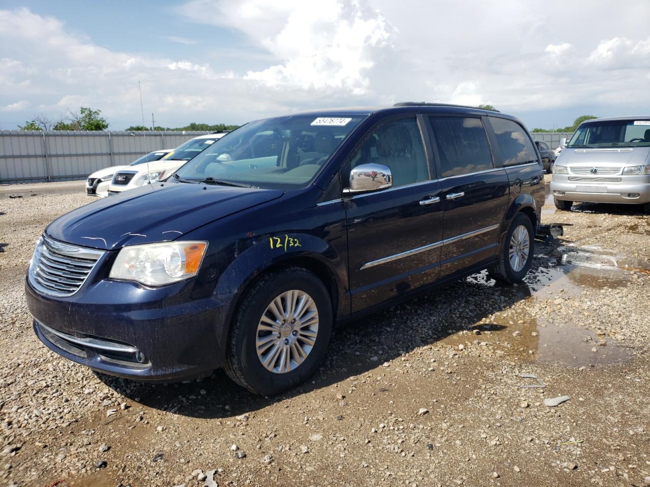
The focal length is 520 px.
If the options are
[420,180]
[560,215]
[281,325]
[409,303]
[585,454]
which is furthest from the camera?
[560,215]

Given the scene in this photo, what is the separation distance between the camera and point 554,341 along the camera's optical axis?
4398mm

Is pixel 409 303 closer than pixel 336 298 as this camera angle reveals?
No

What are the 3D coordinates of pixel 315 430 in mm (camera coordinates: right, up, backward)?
(-56, -1106, -3068)

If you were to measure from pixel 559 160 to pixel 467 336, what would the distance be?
788 cm

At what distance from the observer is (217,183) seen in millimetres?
3965

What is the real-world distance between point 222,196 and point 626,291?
180 inches

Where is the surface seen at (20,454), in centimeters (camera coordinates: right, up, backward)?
(-165, -115, -282)

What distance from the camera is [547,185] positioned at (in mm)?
17406

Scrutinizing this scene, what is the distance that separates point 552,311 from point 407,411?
255 centimetres

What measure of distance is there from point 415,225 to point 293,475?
7.39 feet

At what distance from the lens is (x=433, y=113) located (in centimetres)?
468

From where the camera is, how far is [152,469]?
271 centimetres

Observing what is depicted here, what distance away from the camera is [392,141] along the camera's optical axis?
4223mm

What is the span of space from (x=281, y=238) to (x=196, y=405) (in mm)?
1214

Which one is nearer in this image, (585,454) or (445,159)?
(585,454)

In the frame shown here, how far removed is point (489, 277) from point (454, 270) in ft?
4.87

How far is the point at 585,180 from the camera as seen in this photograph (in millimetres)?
10375

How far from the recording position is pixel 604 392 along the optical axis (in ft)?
11.6

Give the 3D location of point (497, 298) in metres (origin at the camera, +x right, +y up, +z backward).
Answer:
(1.83, -0.58, -5.50)

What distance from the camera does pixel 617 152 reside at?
400 inches

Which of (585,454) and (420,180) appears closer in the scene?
(585,454)

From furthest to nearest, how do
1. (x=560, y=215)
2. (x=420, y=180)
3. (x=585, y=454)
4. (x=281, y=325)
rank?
(x=560, y=215) → (x=420, y=180) → (x=281, y=325) → (x=585, y=454)
